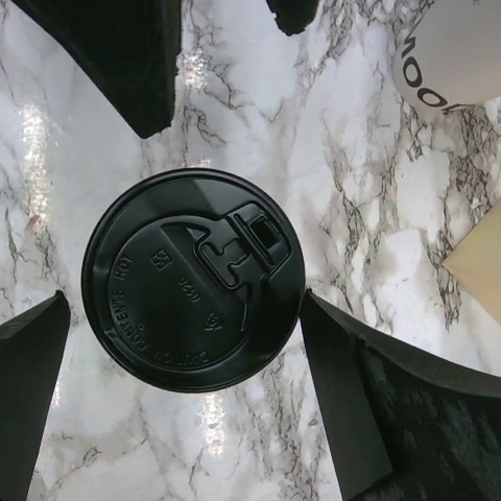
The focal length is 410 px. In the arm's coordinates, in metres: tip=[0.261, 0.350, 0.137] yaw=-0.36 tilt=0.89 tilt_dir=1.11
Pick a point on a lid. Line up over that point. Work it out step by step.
Lid: pixel (193, 270)
Going straight down, the gripper lands at: (182, 306)
Error right in the picture ≈ 0.004 m
Error up in the picture ≈ 0.012 m
Picture right, in the arm's axes = (cos(yaw), sin(yaw)) = (cos(-0.36), sin(-0.36)) = (0.936, -0.352)
Picture up, in the arm's axes = (-sin(yaw), cos(yaw)) = (0.352, 0.936)
Move = error right * picture right + error up * picture up = 0.004 * (0.936, -0.352) + 0.012 * (0.352, 0.936) = (0.008, 0.010) m
Goal = tip + move = (0.261, 0.350) + (0.008, 0.010) = (0.269, 0.360) m
Length of the move = sqrt(0.008^2 + 0.010^2) = 0.013 m
Lined up already (within 0.02 m)? 0.013 < 0.02, so yes
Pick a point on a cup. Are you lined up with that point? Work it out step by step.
Cup: pixel (464, 56)
Going straight down, the gripper lands at: (182, 306)
Error right in the picture ≈ 0.157 m
Error up in the picture ≈ 0.124 m
Picture right, in the arm's axes = (cos(yaw), sin(yaw)) = (cos(-0.36), sin(-0.36)) = (0.936, -0.352)
Picture up, in the arm's axes = (-sin(yaw), cos(yaw)) = (0.352, 0.936)
Move = error right * picture right + error up * picture up = 0.157 * (0.936, -0.352) + 0.124 * (0.352, 0.936) = (0.191, 0.061) m
Goal = tip + move = (0.261, 0.350) + (0.191, 0.061) = (0.452, 0.411) m
Length of the move = sqrt(0.191^2 + 0.061^2) = 0.201 m
Lined up (within 0.02 m)? 0.201 >= 0.02, so no
